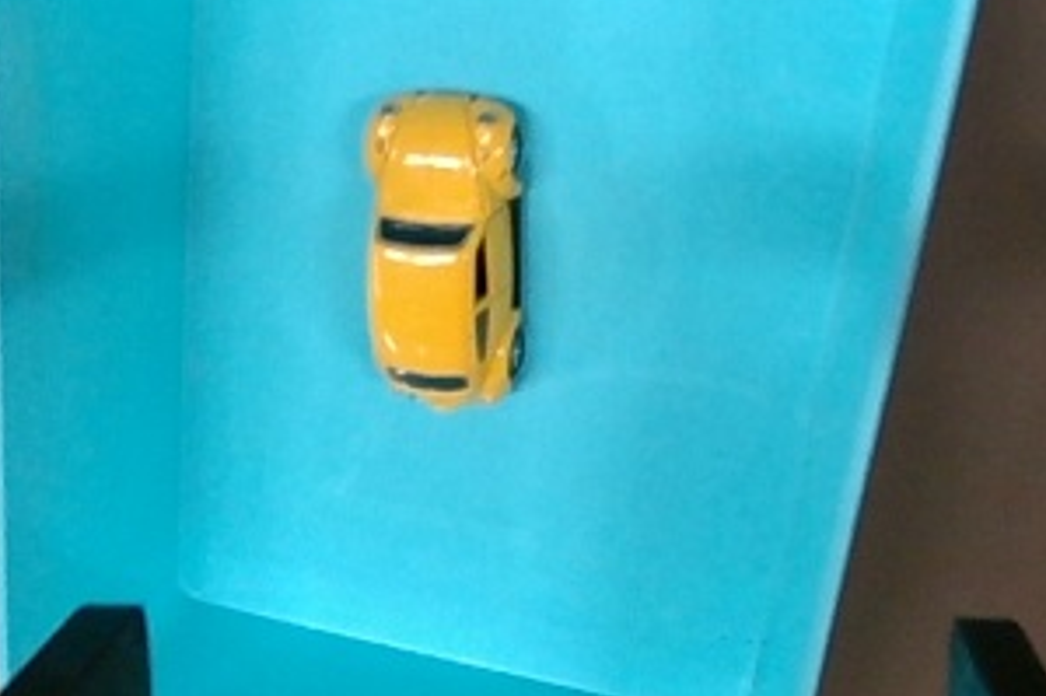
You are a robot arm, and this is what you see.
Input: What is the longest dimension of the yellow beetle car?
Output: 102 millimeters
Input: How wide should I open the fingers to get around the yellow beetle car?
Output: 47 millimeters
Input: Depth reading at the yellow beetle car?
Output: 415 millimeters
